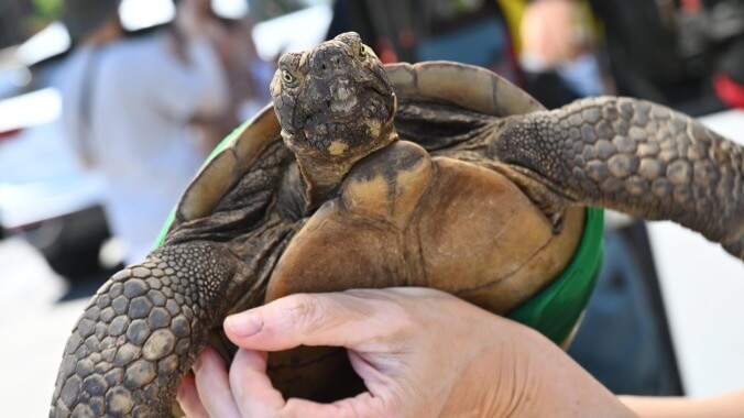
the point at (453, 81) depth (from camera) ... 0.521m
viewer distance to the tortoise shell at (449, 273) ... 0.502m
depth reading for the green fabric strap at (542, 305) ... 0.522m
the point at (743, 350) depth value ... 0.769m
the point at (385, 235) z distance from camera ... 0.489m
